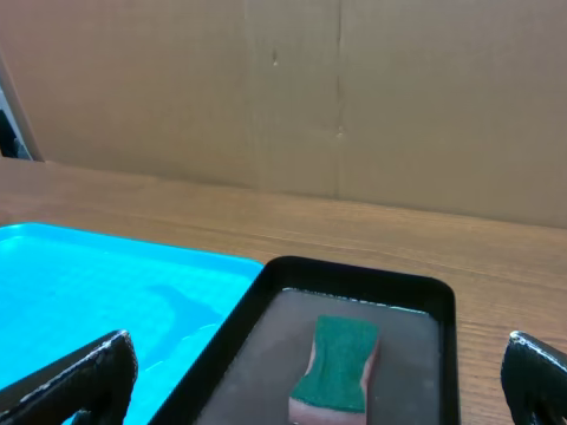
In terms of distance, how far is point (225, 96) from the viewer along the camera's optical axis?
0.650 meters

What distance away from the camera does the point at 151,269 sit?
18.52 inches

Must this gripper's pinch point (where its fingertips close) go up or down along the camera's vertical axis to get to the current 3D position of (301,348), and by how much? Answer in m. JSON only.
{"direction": "down", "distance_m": 0.087}

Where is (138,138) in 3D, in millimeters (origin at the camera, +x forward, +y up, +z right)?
(787, 147, -285)

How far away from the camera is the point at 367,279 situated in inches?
15.06

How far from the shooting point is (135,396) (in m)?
0.304

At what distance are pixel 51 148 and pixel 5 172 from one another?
0.133 m

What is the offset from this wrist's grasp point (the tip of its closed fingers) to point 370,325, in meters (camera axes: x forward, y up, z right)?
(0.228, -0.062, 0.066)

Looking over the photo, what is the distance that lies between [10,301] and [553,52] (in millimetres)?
681

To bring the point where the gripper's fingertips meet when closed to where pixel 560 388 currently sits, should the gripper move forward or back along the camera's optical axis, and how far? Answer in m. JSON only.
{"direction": "back", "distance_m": 0.026}

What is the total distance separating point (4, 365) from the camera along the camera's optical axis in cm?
34.2

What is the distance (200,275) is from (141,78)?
17.35 inches

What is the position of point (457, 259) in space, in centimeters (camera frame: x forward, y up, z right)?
(46.2, -5.9, 21.9)

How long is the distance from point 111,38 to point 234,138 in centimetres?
28.6

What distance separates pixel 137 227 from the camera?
58.2cm

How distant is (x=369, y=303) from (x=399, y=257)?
107 millimetres

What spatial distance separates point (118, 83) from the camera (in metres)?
0.745

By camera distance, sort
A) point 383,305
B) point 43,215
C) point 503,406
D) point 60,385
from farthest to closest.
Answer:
point 43,215
point 383,305
point 503,406
point 60,385

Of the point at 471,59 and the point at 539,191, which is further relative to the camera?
the point at 539,191

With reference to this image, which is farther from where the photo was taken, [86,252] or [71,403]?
[86,252]

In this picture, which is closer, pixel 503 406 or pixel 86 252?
pixel 503 406

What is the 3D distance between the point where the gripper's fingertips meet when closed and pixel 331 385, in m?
0.197

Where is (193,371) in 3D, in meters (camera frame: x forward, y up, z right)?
(0.289, -0.117, -0.066)

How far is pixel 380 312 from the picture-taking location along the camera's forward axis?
1.239 feet

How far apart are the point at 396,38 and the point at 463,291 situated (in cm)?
34.0

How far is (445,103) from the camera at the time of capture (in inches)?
20.31

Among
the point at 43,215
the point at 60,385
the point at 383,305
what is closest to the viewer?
the point at 60,385
